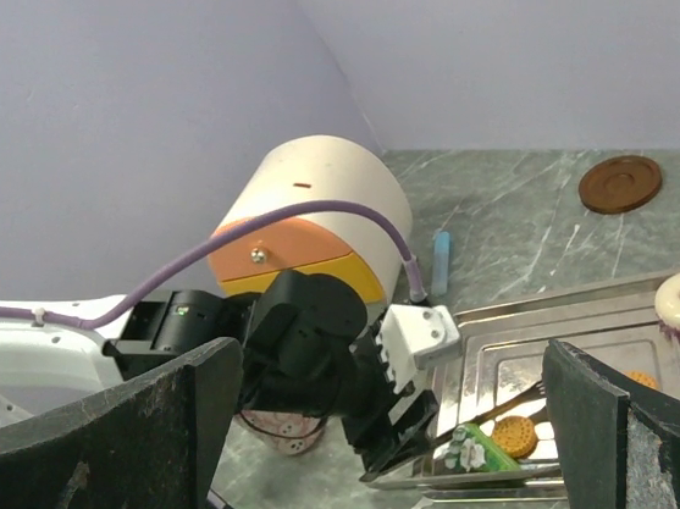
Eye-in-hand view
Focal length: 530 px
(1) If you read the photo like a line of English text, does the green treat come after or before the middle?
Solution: after
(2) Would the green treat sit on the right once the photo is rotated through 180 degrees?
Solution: no
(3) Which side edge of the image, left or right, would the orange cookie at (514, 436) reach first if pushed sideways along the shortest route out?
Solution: right
